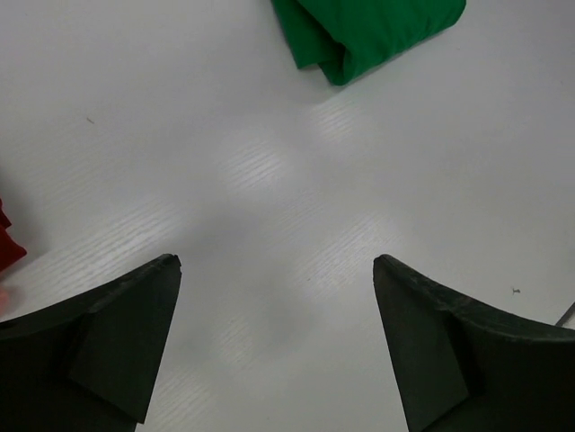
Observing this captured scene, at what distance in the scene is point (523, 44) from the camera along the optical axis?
447 millimetres

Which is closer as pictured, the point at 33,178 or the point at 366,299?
the point at 33,178

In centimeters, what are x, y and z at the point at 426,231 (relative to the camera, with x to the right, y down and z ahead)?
(14.5, 1.1, 37.4)

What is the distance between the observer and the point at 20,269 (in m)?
0.254

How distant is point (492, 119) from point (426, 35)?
132 millimetres

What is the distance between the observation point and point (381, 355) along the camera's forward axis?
0.345 metres

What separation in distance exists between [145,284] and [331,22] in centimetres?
27.6

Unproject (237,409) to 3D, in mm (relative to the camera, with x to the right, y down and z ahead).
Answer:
(-44, 160, 296)

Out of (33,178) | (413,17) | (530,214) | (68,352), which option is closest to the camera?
(68,352)

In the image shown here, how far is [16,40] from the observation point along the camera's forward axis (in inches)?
10.44

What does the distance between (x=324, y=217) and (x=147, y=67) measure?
0.203 m

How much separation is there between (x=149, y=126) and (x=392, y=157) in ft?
0.776

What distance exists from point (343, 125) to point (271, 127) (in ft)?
0.247

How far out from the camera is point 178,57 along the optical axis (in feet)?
0.995

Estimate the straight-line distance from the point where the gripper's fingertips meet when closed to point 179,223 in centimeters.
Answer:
16.8

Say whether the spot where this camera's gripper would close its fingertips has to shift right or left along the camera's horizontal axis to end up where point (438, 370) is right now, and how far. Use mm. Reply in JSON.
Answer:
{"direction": "right", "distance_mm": 42}

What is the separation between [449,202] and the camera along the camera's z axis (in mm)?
387

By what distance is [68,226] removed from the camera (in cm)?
26.6

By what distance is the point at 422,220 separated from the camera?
373mm

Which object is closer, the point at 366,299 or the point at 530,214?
the point at 366,299

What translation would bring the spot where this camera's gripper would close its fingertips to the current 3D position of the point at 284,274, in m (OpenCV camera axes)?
(0.001, 0.032, 0.170)

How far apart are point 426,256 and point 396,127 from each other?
0.141 m

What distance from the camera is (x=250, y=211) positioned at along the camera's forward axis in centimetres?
31.3

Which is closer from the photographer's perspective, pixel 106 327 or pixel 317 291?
pixel 106 327

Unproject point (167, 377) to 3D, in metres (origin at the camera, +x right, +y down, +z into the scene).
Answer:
(-0.098, 0.125, 0.280)

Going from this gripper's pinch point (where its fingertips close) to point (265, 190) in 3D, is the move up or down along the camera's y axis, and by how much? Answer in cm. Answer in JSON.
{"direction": "up", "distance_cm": 4.4}

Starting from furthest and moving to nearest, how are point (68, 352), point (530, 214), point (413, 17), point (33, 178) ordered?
point (530, 214), point (413, 17), point (33, 178), point (68, 352)
